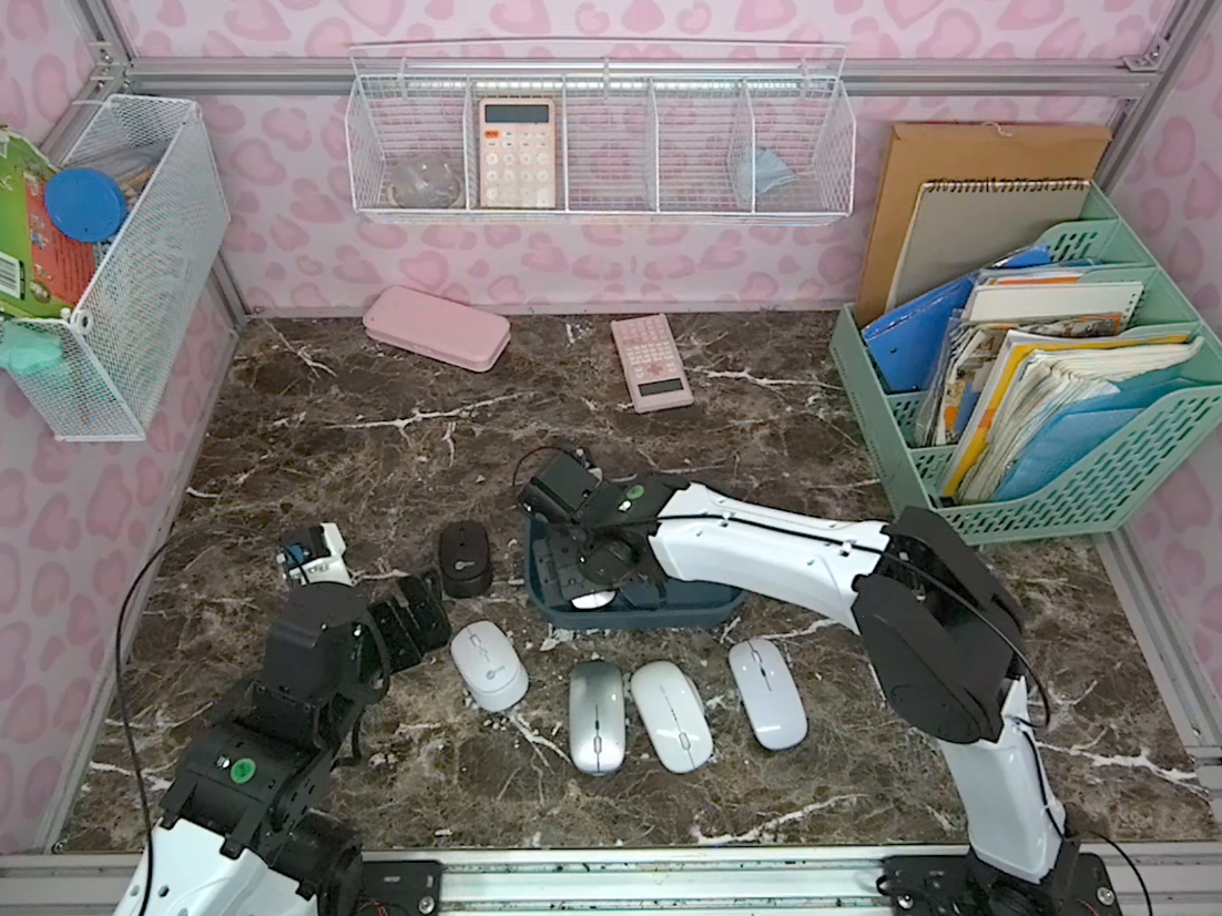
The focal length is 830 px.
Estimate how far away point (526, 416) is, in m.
1.111
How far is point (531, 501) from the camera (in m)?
0.743
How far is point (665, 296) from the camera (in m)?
1.263
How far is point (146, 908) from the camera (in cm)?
48.2
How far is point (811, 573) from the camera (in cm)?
55.2
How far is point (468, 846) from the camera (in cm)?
78.4
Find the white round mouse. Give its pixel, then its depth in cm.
(485, 658), 87.1 cm
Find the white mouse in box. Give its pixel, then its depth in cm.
(767, 689), 85.2 cm
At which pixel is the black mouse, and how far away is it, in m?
(465, 547), 0.957 m
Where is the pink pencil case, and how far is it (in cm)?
(415, 321), 120.0 cm
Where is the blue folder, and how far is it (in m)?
(900, 347), 1.021 m
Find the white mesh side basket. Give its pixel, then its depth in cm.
(103, 370), 73.8 cm
